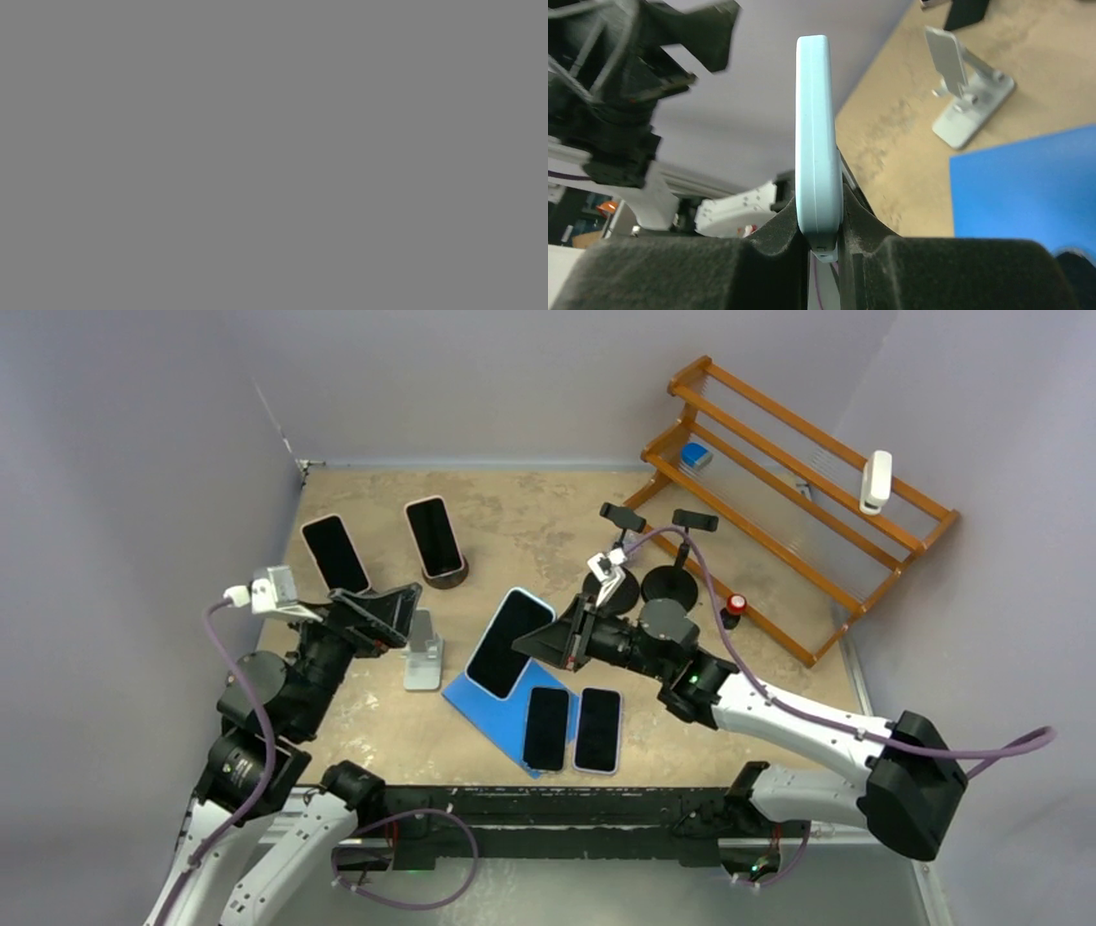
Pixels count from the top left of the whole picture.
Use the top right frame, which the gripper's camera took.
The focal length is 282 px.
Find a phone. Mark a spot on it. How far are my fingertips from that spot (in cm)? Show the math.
Where the fingertips would meet: at (824, 188), depth: about 15.0 cm
Phone: at (818, 142), depth: about 8.4 cm
Forward = object depth - fingertip depth = 8.4 - 15.0 = -6.6 cm
Right of the fingertips: about -0.1 cm
Down from the fingertips: about -2.0 cm
Distance = sqrt(forward^2 + right^2 + down^2) = sqrt((-6.6)^2 + (-0.1)^2 + (-2.0)^2) = 6.9 cm
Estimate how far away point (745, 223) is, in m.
0.510
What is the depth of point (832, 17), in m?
0.603
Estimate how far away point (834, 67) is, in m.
0.666
